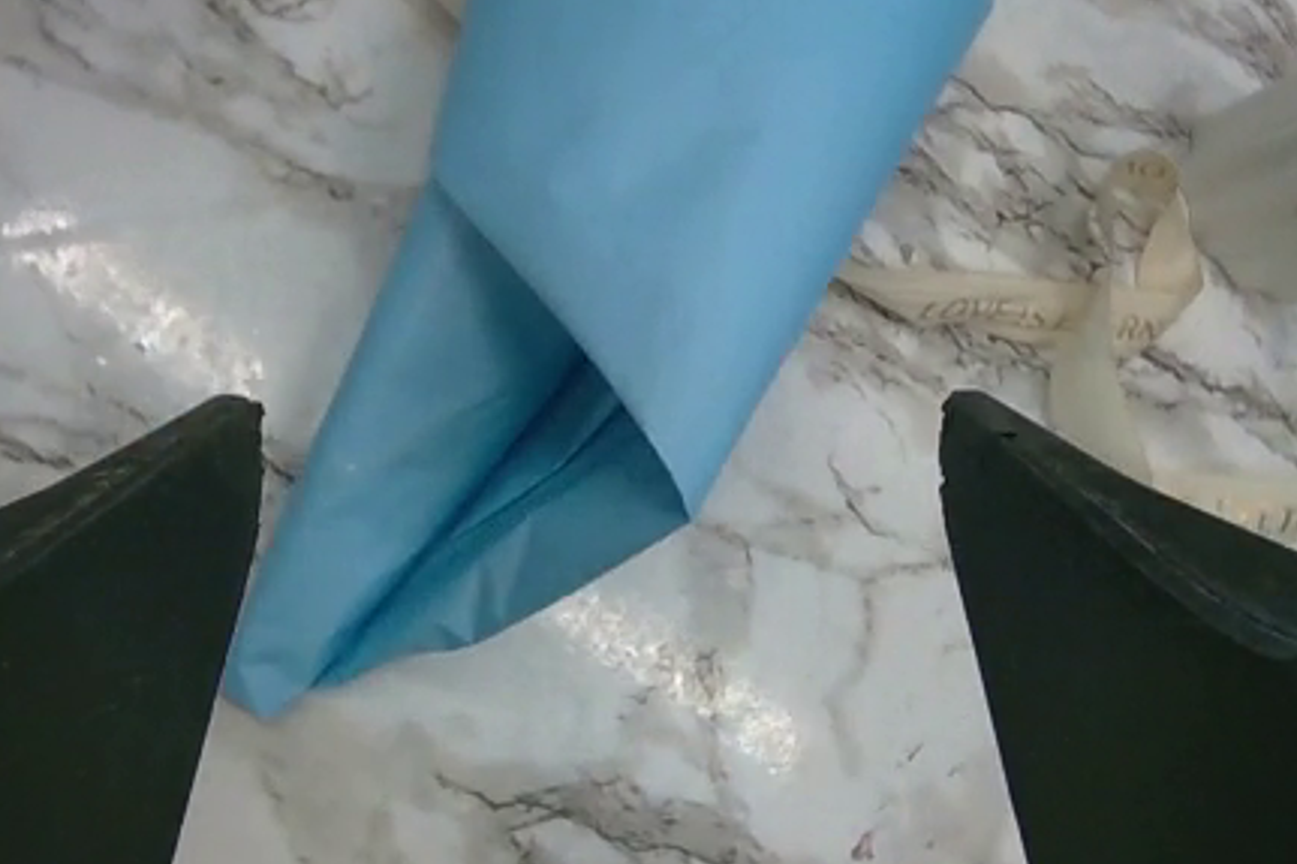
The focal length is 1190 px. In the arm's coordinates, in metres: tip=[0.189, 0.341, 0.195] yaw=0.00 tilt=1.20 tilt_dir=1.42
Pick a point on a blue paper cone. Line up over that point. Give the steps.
Blue paper cone: pixel (726, 4)
Spot straight below the gripper: (394, 524)
Error right in the picture ~ 0.067 m
Error up in the picture ~ 0.122 m
Picture right, in the arm's axes = (cos(yaw), sin(yaw)) = (cos(0.00), sin(0.00)) = (1.000, 0.000)
Picture up, in the arm's axes = (-sin(yaw), cos(yaw)) = (0.000, 1.000)
Move = error right * picture right + error up * picture up = 0.067 * (1.000, 0.000) + 0.122 * (0.000, 1.000) = (0.067, 0.122) m
Target = tip + move = (0.189, 0.341) + (0.067, 0.122) = (0.256, 0.463) m
Distance to move = sqrt(0.067**2 + 0.122**2) = 0.139 m
Lined up before moving (within 0.02 m)? 0.139 >= 0.02, so no
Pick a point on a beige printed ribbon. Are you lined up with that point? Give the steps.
Beige printed ribbon: pixel (1099, 320)
Spot straight below the gripper: (394, 524)
Error right in the picture ~ 0.226 m
Error up in the picture ~ 0.069 m
Picture right, in the arm's axes = (cos(yaw), sin(yaw)) = (cos(0.00), sin(0.00)) = (1.000, 0.000)
Picture up, in the arm's axes = (-sin(yaw), cos(yaw)) = (0.000, 1.000)
Move = error right * picture right + error up * picture up = 0.226 * (1.000, 0.000) + 0.069 * (0.000, 1.000) = (0.226, 0.069) m
Target = tip + move = (0.189, 0.341) + (0.226, 0.069) = (0.415, 0.410) m
Distance to move = sqrt(0.226**2 + 0.069**2) = 0.236 m
Lined up (within 0.02 m)? 0.236 >= 0.02, so no
